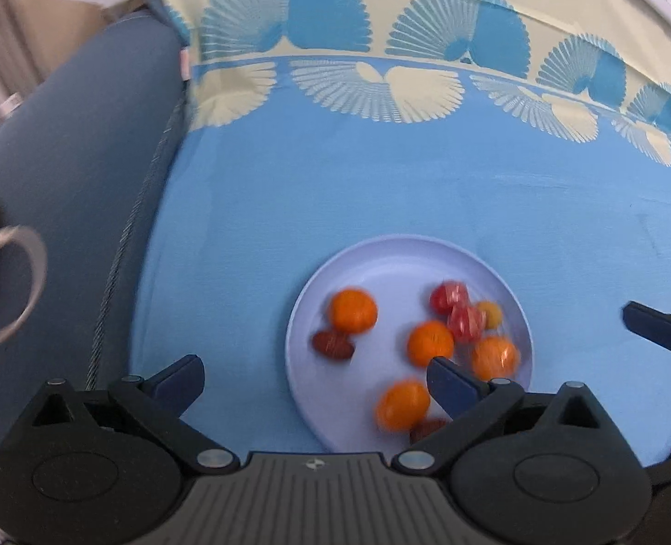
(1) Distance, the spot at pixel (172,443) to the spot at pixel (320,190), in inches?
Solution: 13.0
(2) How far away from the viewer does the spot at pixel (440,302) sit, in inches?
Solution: 10.8
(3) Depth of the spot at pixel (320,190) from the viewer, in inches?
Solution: 14.4
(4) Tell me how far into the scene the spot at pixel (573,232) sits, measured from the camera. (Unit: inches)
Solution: 13.4
